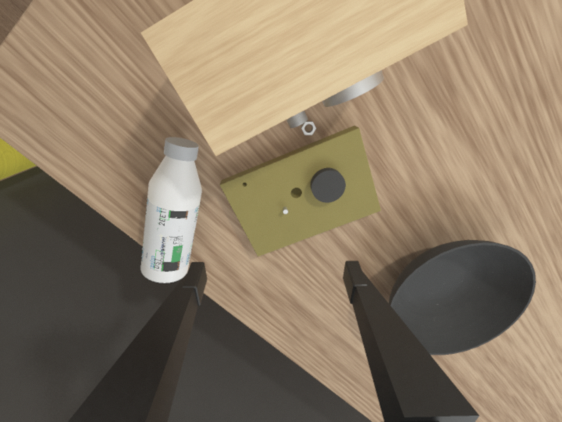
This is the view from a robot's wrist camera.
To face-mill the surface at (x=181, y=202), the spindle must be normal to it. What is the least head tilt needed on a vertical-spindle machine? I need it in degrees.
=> about 27°
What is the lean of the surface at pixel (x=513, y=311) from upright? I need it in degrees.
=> about 19°
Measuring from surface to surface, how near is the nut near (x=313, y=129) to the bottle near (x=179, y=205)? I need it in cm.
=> about 10.3 centimeters
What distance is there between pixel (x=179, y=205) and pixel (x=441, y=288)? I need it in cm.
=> about 36.4 centimeters
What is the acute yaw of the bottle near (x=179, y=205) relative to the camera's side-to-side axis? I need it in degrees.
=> about 74°
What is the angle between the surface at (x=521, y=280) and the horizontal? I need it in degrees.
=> about 67°
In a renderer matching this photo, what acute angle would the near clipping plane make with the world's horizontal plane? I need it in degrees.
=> about 26°
